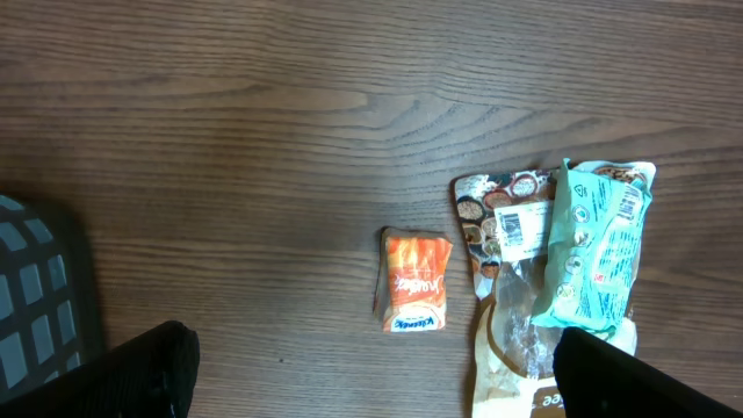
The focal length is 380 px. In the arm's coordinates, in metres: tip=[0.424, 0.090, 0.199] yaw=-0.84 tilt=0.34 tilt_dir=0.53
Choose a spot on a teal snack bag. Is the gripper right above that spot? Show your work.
Teal snack bag: pixel (601, 197)
Spot straight below the gripper: (353, 221)
Gap right in the image ≈ 0.172 m
Gap up in the image ≈ 0.023 m
Image right, in the arm's axes = (cos(yaw), sin(yaw)) = (cos(-0.84), sin(-0.84)) = (0.667, -0.745)
Image up, in the arm's axes = (-sin(yaw), cos(yaw)) = (0.745, 0.667)
Move = gap right × image right + gap up × image up = 0.172 × (0.667, -0.745) + 0.023 × (0.745, 0.667) = (0.132, -0.113) m
New position = tip + move = (0.424, 0.090) + (0.132, -0.113) = (0.556, -0.023) m
Length of the move = √(0.132² + (-0.113)²) = 0.174 m
Lined up (within 0.02 m)? 0.174 ≥ 0.02, so no
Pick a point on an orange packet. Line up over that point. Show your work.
Orange packet: pixel (416, 251)
Spot straight below the gripper: (353, 221)
Gap right in the image ≈ 0.044 m
Gap up in the image ≈ -0.018 m
Image right, in the arm's axes = (cos(yaw), sin(yaw)) = (cos(-0.84), sin(-0.84)) = (0.667, -0.745)
Image up, in the arm's axes = (-sin(yaw), cos(yaw)) = (0.745, 0.667)
Move = gap right × image right + gap up × image up = 0.044 × (0.667, -0.745) + (-0.018) × (0.745, 0.667) = (0.016, -0.045) m
New position = tip + move = (0.424, 0.090) + (0.016, -0.045) = (0.440, 0.045) m
Length of the move = √(0.016² + (-0.045)²) = 0.048 m
Lined up to begin with (within 0.02 m)? 0.048 ≥ 0.02, so no
